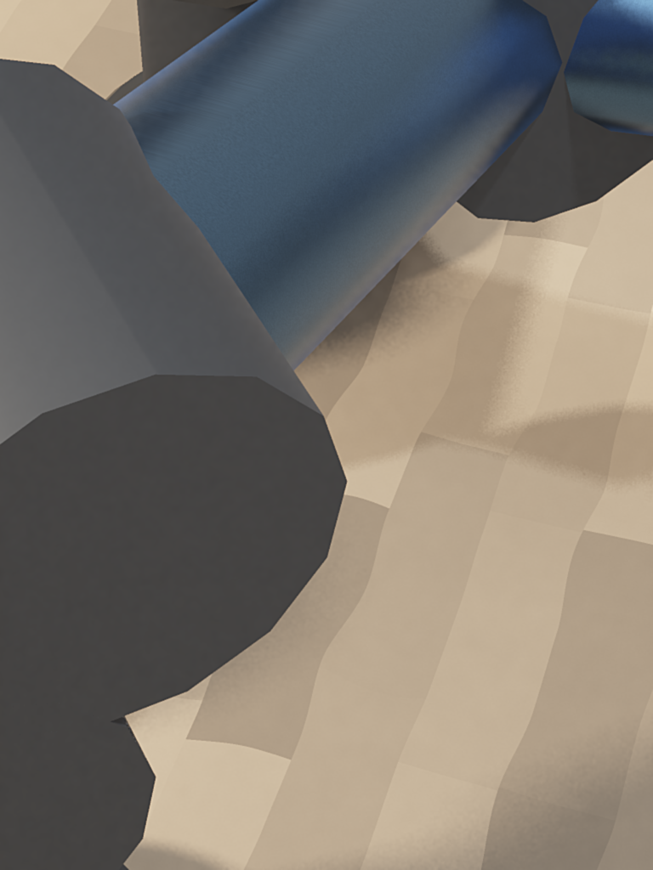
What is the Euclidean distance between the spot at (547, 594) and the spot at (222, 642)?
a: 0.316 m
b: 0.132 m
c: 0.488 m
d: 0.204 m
a
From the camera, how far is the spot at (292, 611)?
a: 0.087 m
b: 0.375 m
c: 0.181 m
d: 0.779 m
d
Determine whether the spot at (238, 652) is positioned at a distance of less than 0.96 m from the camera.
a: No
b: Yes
b
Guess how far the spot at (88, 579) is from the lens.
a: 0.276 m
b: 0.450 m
b
